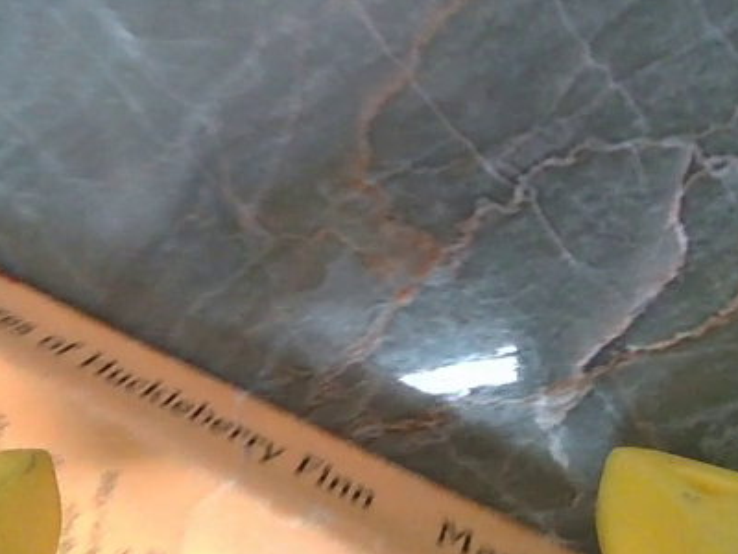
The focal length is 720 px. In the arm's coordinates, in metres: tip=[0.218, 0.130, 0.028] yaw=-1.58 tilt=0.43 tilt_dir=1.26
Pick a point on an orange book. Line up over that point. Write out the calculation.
Orange book: at (233, 532)
Where the gripper would land: (339, 464)
Error right in the image ≈ -0.012 m
Error up in the image ≈ -0.008 m
Image right, in the arm's axes = (cos(yaw), sin(yaw)) = (cos(-1.58), sin(-1.58)) = (-0.009, -1.000)
Image up, in the arm's axes = (-sin(yaw), cos(yaw)) = (1.000, -0.009)
Move = error right · image right + error up · image up = -0.012 · (-0.009, -1.000) + (-0.008) · (1.000, -0.009) = (-0.008, 0.012) m
Goal = tip + move = (0.218, 0.130) + (-0.008, 0.012) = (0.210, 0.142) m
Distance to move = √((-0.008)² + 0.012²) = 0.014 m
Already lined up (within 0.02 m)? 0.014 < 0.02, so yes
